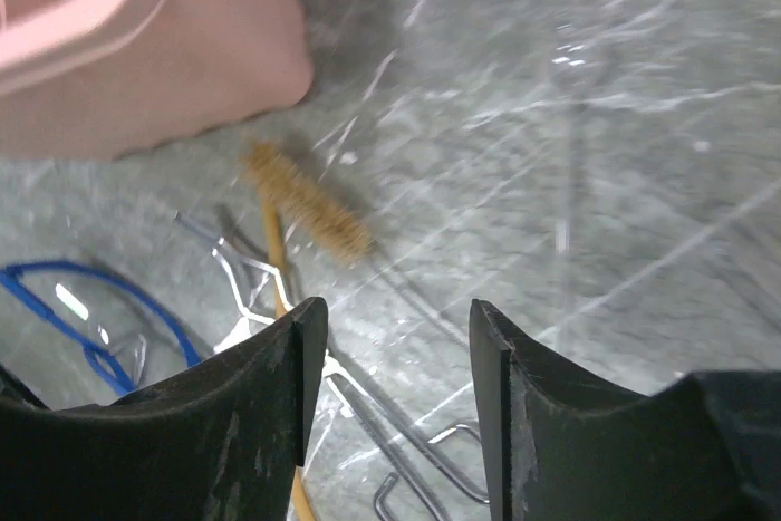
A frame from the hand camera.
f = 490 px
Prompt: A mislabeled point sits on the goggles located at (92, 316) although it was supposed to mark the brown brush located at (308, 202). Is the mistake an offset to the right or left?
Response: left

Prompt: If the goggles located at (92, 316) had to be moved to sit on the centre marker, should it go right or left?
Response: right

